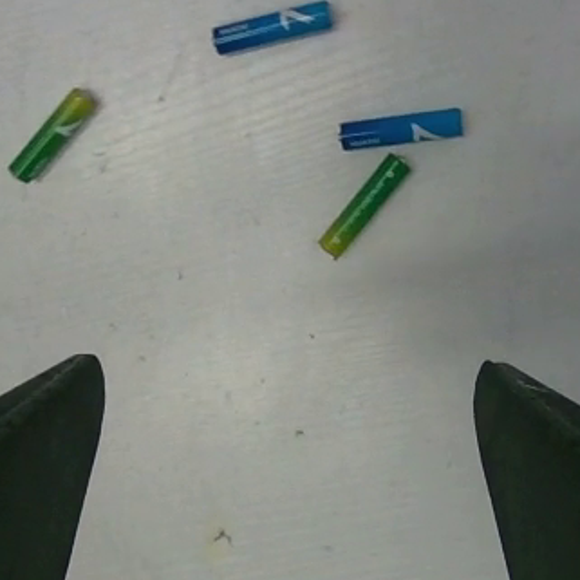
In this photo, is the outlying green battery located at (394,168) on the left or the right side of the gripper? Answer in JSON. -> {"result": "right"}
With fingertips that can travel 400 mm in a straight line, would the gripper fail to reach the green cylindrical battery located at (76,109)? Answer in JSON. -> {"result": false}
